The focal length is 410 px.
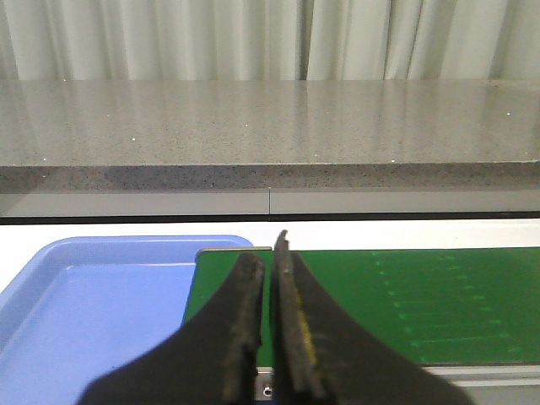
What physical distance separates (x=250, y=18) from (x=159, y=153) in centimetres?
58.5

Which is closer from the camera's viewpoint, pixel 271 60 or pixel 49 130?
pixel 49 130

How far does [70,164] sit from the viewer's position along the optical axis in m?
0.59

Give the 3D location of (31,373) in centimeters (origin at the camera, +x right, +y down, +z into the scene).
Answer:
(-21.7, 17.2, 37.8)

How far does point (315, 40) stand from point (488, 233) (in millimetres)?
696

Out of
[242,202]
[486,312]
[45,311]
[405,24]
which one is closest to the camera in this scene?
[486,312]

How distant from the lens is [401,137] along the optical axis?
27.89 inches

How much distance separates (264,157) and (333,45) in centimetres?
62.1

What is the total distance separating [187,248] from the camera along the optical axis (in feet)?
1.71

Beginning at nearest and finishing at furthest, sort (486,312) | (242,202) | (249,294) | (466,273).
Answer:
(249,294) < (486,312) < (466,273) < (242,202)

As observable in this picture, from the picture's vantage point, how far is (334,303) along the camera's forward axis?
0.09m

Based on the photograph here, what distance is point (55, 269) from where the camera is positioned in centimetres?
50.6

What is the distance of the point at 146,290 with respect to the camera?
1.573ft

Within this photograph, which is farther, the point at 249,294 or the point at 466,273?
the point at 466,273

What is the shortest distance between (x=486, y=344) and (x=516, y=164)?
355mm

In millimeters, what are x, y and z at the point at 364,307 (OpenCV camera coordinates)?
(81, 107, 359)

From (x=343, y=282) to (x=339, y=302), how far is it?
0.094 feet

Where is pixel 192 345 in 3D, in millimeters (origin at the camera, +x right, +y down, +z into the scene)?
(-13, 27, 70)

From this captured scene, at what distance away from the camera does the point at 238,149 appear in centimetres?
64.3

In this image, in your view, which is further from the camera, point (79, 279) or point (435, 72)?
point (435, 72)

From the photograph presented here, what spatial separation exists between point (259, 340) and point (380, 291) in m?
0.31

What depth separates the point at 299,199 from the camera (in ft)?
2.01

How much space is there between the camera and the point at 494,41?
108.9cm
